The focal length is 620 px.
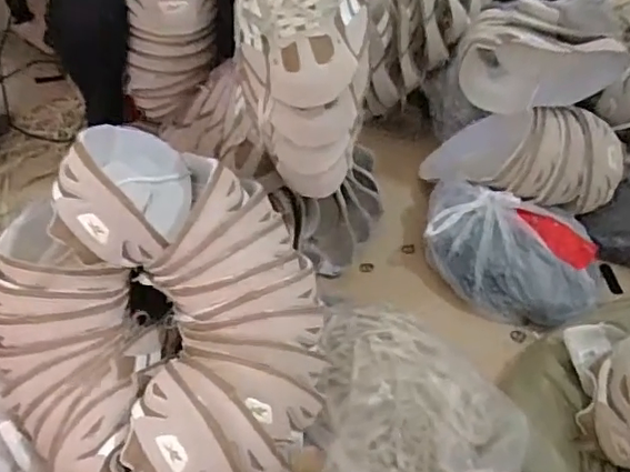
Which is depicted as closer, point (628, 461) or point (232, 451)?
point (232, 451)

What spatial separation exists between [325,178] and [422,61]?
16.69 inches

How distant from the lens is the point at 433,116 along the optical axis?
114.0 cm

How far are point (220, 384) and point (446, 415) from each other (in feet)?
0.93

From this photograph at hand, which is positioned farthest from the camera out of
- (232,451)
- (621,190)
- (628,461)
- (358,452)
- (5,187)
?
(5,187)

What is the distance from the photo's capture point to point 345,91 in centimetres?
72.5

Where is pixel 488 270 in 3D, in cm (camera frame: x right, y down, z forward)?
(25.2, 5.0, 89.6)

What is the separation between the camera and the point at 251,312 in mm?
713

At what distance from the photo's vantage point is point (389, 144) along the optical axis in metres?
1.20

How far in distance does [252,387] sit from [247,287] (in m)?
0.12

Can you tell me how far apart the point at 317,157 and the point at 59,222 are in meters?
0.32

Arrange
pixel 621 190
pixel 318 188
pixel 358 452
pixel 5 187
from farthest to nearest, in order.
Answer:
pixel 5 187, pixel 621 190, pixel 318 188, pixel 358 452

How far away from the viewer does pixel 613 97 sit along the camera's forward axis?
98.7cm

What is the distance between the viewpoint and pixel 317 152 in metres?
0.79

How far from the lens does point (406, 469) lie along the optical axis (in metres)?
0.74

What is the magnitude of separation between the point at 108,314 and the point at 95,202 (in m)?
0.15

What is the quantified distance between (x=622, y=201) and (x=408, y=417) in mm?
518

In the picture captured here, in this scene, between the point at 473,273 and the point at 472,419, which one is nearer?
the point at 472,419

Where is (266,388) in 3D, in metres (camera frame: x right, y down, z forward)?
(-0.051, 0.158, 0.639)

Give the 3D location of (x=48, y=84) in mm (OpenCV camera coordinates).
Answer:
(-557, -315, 1304)

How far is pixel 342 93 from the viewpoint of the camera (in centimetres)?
72.5

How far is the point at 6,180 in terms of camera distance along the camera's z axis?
1094mm
